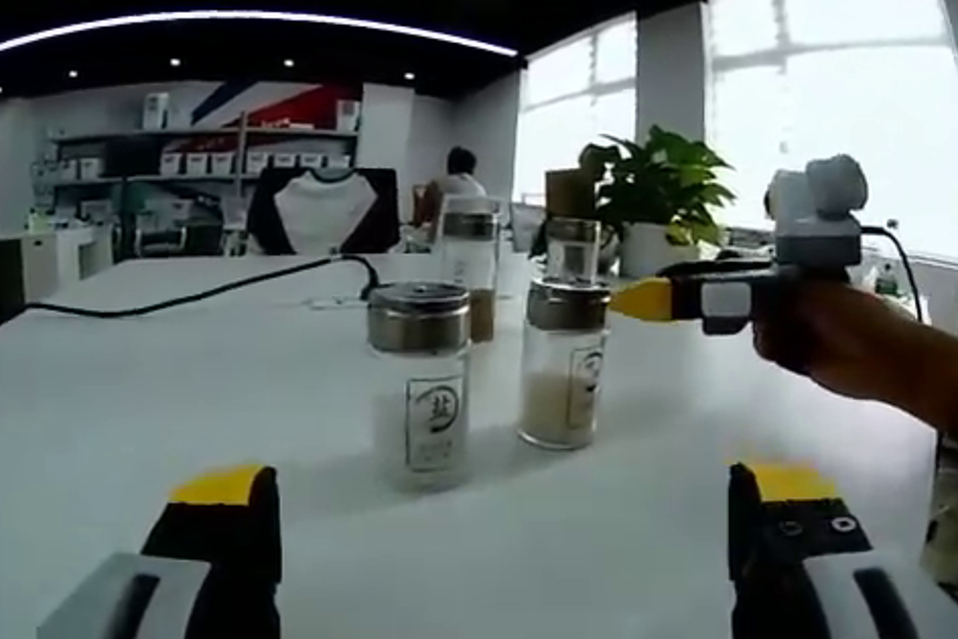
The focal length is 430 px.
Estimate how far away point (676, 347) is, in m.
0.420
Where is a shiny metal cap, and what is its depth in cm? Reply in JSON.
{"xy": [459, 224], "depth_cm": 38.7}
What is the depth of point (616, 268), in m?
0.995
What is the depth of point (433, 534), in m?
0.145
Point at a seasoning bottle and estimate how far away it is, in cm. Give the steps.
Pixel: (563, 311)
Edge pixels: (521, 361), (600, 368)
Apparent size = sqrt((600 - 521)^2 + (368 - 361)^2) = 79 px
True size ≈ 4.1 cm
Distance = focal length * true size / apparent size = 430 * 4.1 / 79 = 22.3 cm
